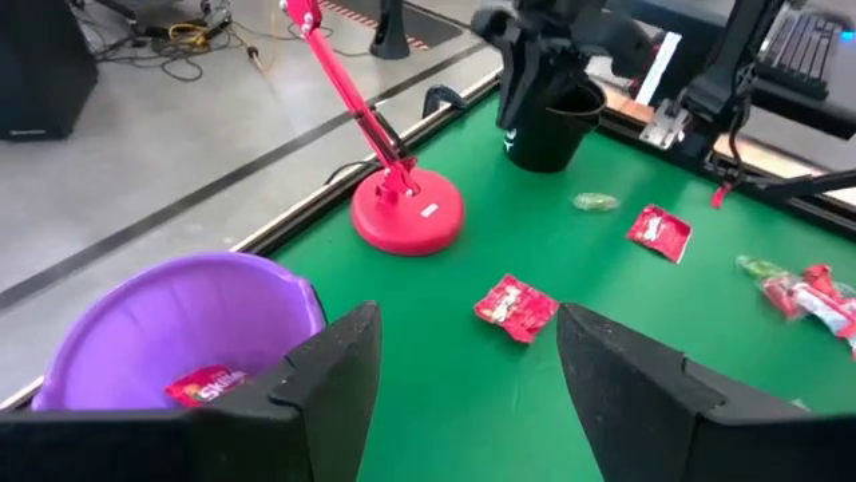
The lateral correction needed for the red pack near (211, 380) is to the left.
